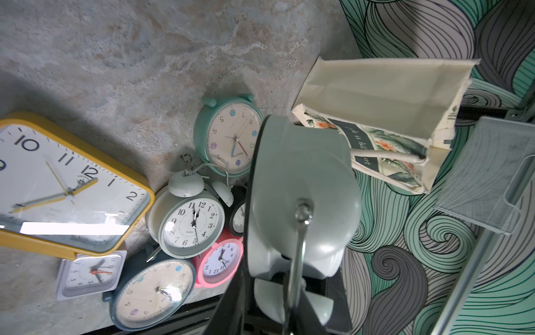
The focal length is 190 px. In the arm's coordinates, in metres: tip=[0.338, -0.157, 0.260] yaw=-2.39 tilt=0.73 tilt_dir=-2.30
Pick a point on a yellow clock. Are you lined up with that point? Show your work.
Yellow clock: at (75, 199)
Going straight down, the gripper lands at: (146, 153)
Gap right in the picture ≈ -0.082 m
Gap up in the picture ≈ -0.025 m
Picture right, in the arm's axes = (cos(yaw), sin(yaw)) = (cos(-2.39), sin(-2.39)) = (-0.731, -0.683)
Picture up, in the arm's axes = (-sin(yaw), cos(yaw)) = (0.683, -0.731)
Move = gap right * picture right + gap up * picture up = -0.082 * (-0.731, -0.683) + (-0.025) * (0.683, -0.731) = (0.043, 0.074) m
Target = tip + move = (0.338, -0.157) + (0.043, 0.074) = (0.381, -0.083) m
Length of the move = sqrt(0.043^2 + 0.074^2) = 0.086 m
Lined up (within 0.02 m)? 0.086 >= 0.02, so no
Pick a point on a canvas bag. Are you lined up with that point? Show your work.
Canvas bag: at (389, 102)
Going straight down, the gripper lands at: (146, 153)
Gap right in the picture ≈ 0.330 m
Gap up in the picture ≈ 0.057 m
Picture right, in the arm's axes = (cos(yaw), sin(yaw)) = (cos(-2.39), sin(-2.39)) = (-0.731, -0.683)
Picture up, in the arm's axes = (-sin(yaw), cos(yaw)) = (0.683, -0.731)
Move = gap right * picture right + gap up * picture up = 0.330 * (-0.731, -0.683) + 0.057 * (0.683, -0.731) = (-0.202, -0.267) m
Target = tip + move = (0.338, -0.157) + (-0.202, -0.267) = (0.136, -0.424) m
Length of the move = sqrt((-0.202)^2 + (-0.267)^2) = 0.335 m
Lined up (within 0.02 m)? 0.335 >= 0.02, so no
